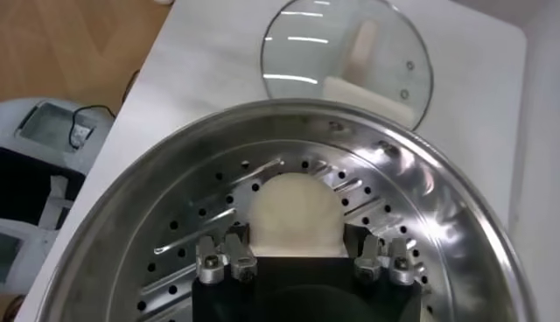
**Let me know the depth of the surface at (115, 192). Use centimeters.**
The estimated depth of the surface at (115, 192) from the camera is 17.0cm.

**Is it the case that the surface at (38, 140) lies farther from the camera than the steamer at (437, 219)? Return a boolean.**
True

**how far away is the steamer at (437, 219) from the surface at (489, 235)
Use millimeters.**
The actual distance between the surface at (489, 235) and the steamer at (437, 219) is close to 42mm.

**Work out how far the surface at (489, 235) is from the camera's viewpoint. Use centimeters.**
The surface at (489, 235) appears at a camera distance of 19.3cm.

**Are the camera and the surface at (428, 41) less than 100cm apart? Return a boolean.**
True

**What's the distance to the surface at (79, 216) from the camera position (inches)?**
The distance from the camera to the surface at (79, 216) is 14.4in.

